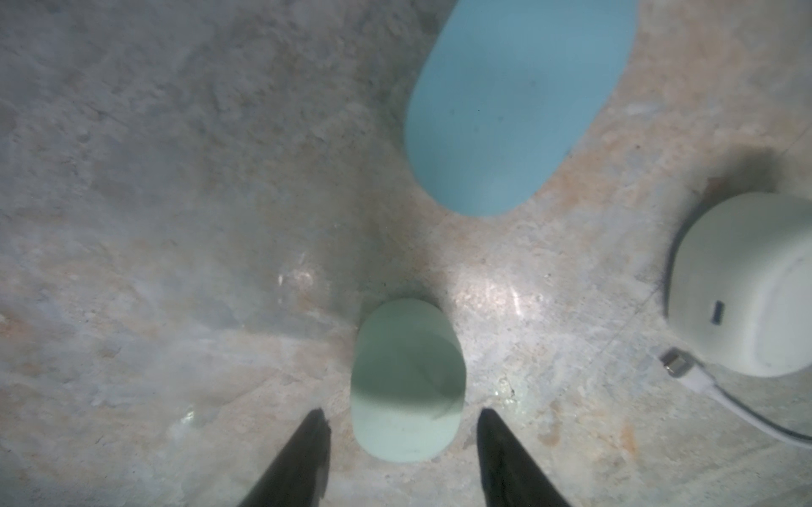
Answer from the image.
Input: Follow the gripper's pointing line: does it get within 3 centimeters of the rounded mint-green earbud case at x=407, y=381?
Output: Yes.
